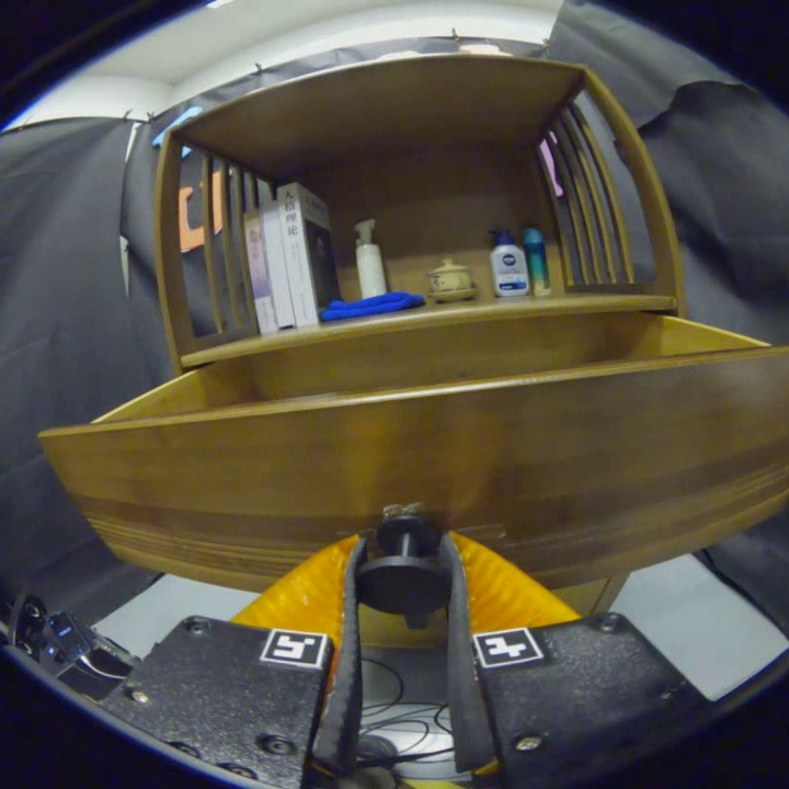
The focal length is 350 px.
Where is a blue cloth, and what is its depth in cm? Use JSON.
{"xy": [387, 302], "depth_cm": 56.6}
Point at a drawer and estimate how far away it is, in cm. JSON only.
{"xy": [592, 436], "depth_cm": 13.2}
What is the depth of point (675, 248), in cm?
27.4
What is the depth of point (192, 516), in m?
0.16
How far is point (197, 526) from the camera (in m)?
0.16
